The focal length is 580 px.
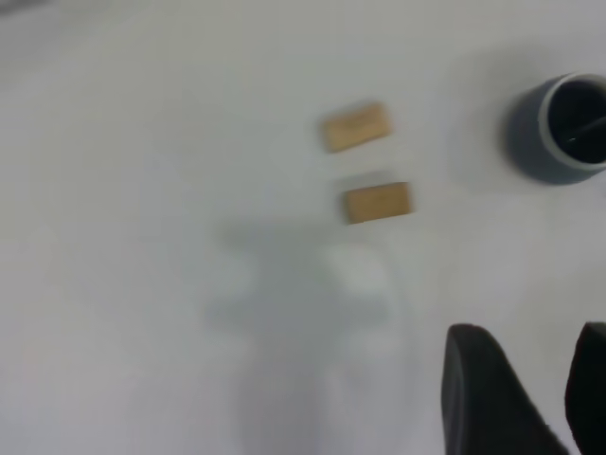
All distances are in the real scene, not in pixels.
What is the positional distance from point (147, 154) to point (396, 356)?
0.31 m

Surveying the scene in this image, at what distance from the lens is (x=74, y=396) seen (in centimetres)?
57.2

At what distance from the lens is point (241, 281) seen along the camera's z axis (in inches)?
22.39

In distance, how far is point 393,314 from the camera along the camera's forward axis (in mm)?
561

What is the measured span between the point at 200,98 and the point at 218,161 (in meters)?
0.07

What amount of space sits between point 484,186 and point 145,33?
0.37m

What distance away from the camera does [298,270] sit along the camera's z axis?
0.57m

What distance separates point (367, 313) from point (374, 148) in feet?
0.53

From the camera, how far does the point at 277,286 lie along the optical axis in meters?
0.57

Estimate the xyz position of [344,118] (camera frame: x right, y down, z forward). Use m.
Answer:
(0.034, -0.112, 0.557)

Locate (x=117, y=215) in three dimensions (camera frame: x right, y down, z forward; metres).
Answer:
(-0.189, -0.019, 0.576)

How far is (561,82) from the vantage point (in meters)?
0.49

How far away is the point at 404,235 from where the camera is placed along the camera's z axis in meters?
0.56

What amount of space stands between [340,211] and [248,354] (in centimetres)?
16.5

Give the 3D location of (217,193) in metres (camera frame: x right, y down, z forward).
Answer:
(-0.091, -0.040, 0.573)

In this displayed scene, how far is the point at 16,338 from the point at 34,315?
0.03 m

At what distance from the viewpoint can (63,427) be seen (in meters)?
0.57

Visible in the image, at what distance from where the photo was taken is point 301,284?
566 millimetres
